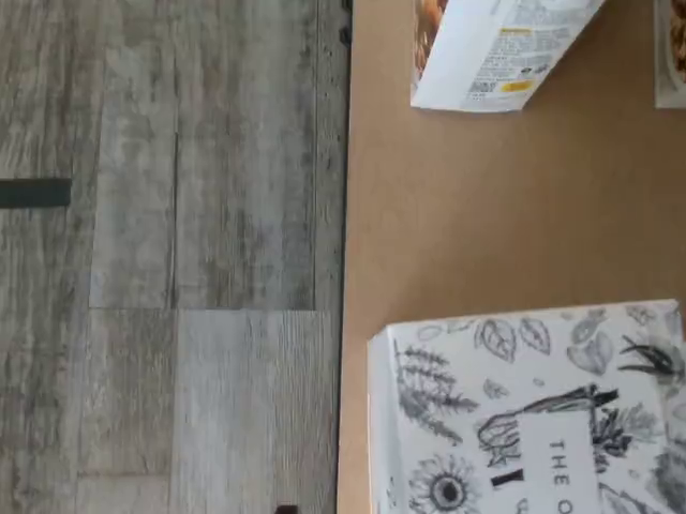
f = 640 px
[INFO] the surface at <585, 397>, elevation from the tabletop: 19 cm
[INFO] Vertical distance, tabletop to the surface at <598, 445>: 19 cm
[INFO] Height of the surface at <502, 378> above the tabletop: 18 cm
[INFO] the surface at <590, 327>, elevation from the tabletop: 18 cm
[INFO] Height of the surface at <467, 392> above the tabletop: 18 cm
